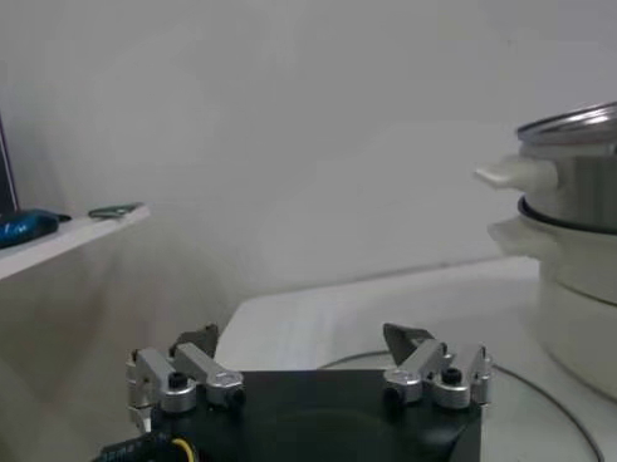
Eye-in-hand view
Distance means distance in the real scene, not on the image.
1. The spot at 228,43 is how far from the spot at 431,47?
31.4 centimeters
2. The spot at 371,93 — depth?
65.0 centimeters
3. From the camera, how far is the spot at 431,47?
62.5 centimeters
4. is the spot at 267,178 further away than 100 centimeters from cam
no
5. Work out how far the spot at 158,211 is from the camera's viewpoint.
74.2 centimeters
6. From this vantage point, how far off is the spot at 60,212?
76.6 centimeters
